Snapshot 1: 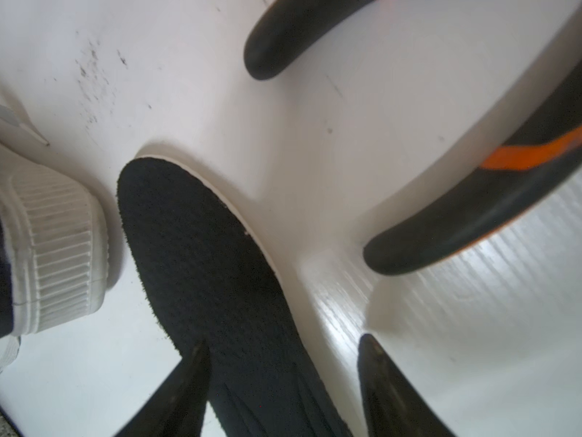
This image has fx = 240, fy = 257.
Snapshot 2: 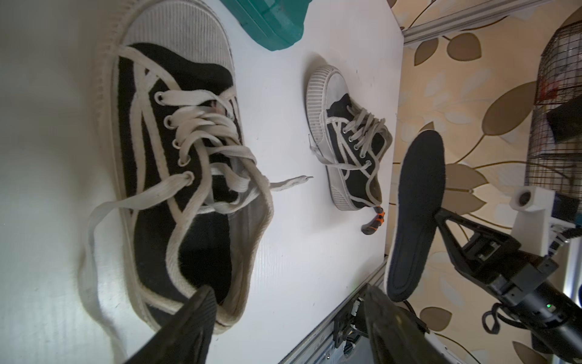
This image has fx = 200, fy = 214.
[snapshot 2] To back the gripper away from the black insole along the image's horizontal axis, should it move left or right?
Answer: left
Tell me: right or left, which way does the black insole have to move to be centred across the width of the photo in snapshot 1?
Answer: right
